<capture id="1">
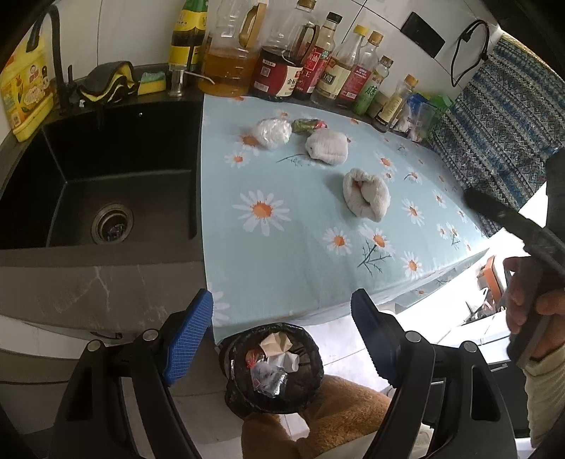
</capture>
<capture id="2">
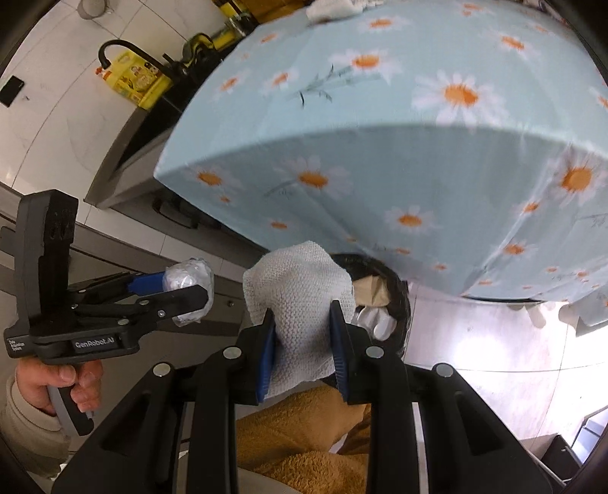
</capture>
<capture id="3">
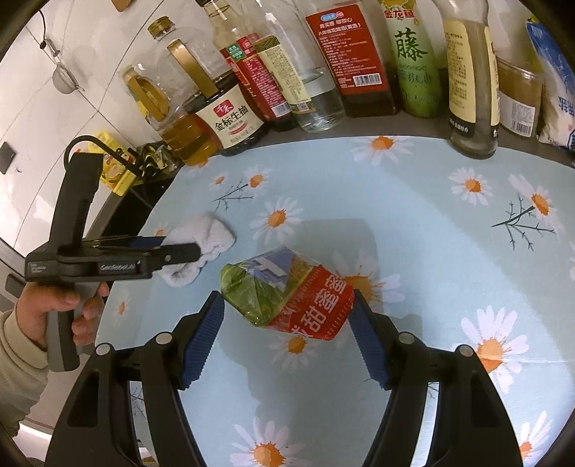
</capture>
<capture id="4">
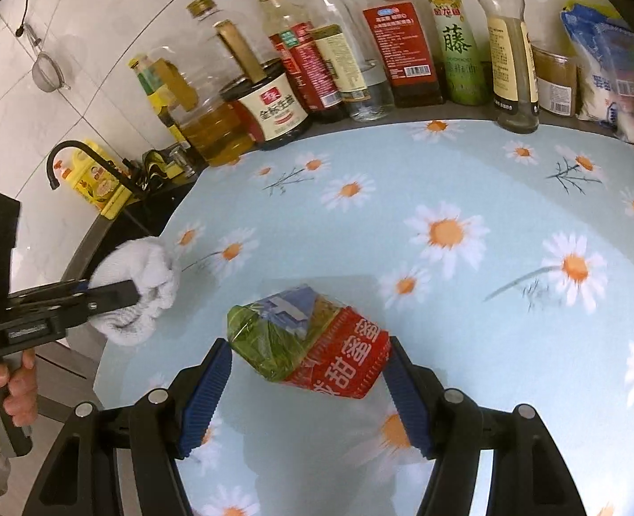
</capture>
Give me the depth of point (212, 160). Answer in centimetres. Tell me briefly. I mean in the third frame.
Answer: Roughly 36.0 cm.
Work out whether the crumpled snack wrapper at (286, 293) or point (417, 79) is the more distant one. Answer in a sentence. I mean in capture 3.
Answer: Point (417, 79) lies farther out.
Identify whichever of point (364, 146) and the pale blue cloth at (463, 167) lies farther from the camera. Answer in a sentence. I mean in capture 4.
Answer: It's point (364, 146).
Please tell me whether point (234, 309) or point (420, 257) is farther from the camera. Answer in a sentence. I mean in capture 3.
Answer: My answer is point (234, 309).
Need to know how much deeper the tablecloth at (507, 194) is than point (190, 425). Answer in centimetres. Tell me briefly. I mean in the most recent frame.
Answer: Roughly 11.4 cm farther from the camera.
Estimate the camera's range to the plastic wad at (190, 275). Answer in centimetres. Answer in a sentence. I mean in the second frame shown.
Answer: I'd say 16.3 cm.
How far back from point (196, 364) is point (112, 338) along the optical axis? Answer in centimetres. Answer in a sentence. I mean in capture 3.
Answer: My estimate is 17.1 cm.
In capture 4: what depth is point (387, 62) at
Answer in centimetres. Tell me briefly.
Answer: Close to 25.9 cm.
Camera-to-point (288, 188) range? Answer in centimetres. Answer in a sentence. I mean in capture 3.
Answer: Its depth is about 22.7 cm.
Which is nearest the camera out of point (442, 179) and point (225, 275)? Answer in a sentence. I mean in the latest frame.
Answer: Point (442, 179) is nearer the lens.
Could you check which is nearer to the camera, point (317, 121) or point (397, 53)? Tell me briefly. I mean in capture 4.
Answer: Point (397, 53), it seems.
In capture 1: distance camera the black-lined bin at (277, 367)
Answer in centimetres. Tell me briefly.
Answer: About 49.6 cm.
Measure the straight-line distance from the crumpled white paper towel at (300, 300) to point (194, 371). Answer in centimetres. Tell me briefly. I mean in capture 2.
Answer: 6.1 cm
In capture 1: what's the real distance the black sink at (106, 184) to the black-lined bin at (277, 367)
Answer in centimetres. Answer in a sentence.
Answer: It comes to 63.3 cm.
